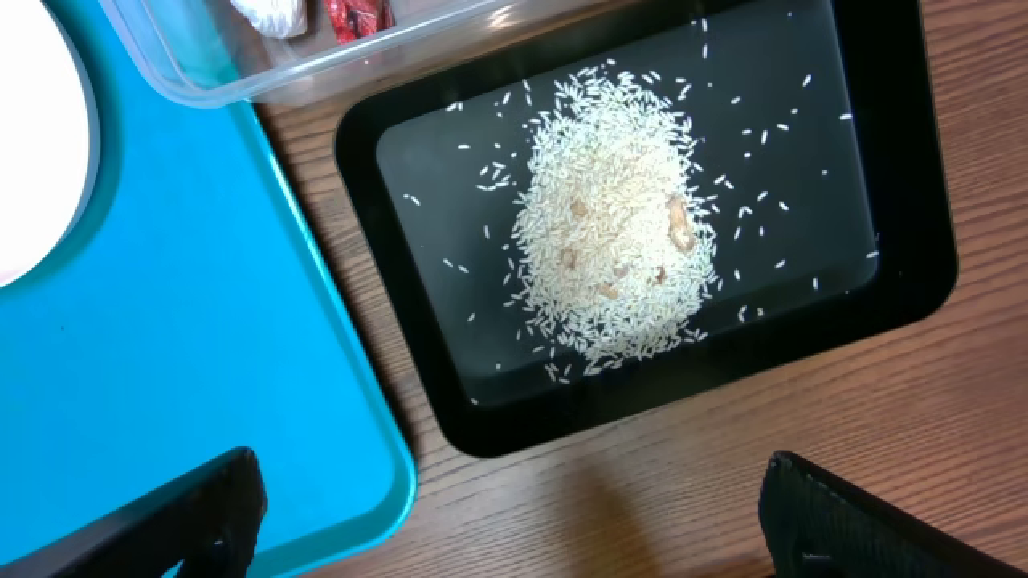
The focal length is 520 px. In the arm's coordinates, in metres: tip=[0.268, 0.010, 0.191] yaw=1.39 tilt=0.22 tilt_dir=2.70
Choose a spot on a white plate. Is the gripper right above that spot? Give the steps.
White plate: pixel (48, 106)
Going straight down, the gripper lands at: (490, 274)
Error right in the image ≈ -0.221 m
Error up in the image ≈ 0.086 m
Image right, in the arm's axes = (cos(yaw), sin(yaw)) = (cos(1.39), sin(1.39)) = (0.180, 0.984)
Image up, in the arm's axes = (-sin(yaw), cos(yaw)) = (-0.984, 0.180)
Move = error right · image right + error up · image up = -0.221 · (0.180, 0.984) + 0.086 · (-0.984, 0.180) = (-0.124, -0.202) m
Target = tip + move = (0.268, 0.010) + (-0.124, -0.202) = (0.144, -0.192) m
Distance to move = √((-0.124)² + (-0.202)²) = 0.237 m
Lined up (within 0.02 m)? 0.237 ≥ 0.02, so no
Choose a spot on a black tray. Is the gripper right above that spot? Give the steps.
Black tray: pixel (852, 170)
Going straight down, the gripper lands at: (490, 274)
Error right in the image ≈ 0.196 m
Error up in the image ≈ 0.057 m
Image right, in the arm's axes = (cos(yaw), sin(yaw)) = (cos(1.39), sin(1.39)) = (0.180, 0.984)
Image up, in the arm's axes = (-sin(yaw), cos(yaw)) = (-0.984, 0.180)
Move = error right · image right + error up · image up = 0.196 · (0.180, 0.984) + 0.057 · (-0.984, 0.180) = (-0.021, 0.203) m
Target = tip + move = (0.268, 0.010) + (-0.021, 0.203) = (0.247, 0.213) m
Distance to move = √((-0.021)² + 0.203²) = 0.204 m
Lined up (within 0.02 m)? 0.204 ≥ 0.02, so no
